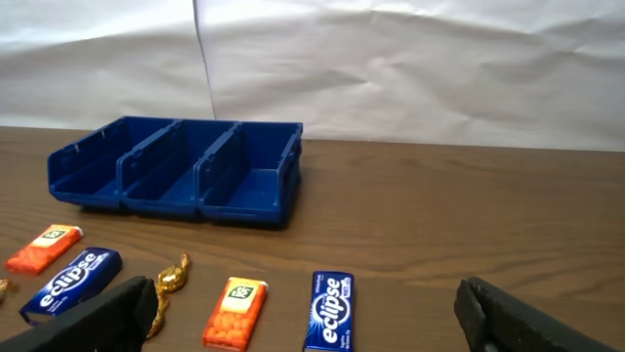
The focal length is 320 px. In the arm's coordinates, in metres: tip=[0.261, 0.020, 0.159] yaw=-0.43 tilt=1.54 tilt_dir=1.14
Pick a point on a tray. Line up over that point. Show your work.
Tray: pixel (176, 171)
Going straight down, the gripper lands: below the image
Offset right in the image ≈ -0.213 m
Offset up in the image ≈ 0.348 m
Image right, in the arm's axes = (cos(yaw), sin(yaw)) = (cos(-0.43), sin(-0.43)) = (0.909, -0.417)
Image up, in the arm's axes = (-sin(yaw), cos(yaw)) = (0.417, 0.909)
Move = offset right × image right + offset up × image up = -0.213 × (0.909, -0.417) + 0.348 × (0.417, 0.909) = (-0.049, 0.405) m
Target = tip + move = (0.261, 0.020) + (-0.049, 0.405) = (0.212, 0.425) m
Distance to move = √((-0.049)² + 0.405²) = 0.408 m
Lined up to begin with (within 0.02 m)? 0.408 ≥ 0.02, so no
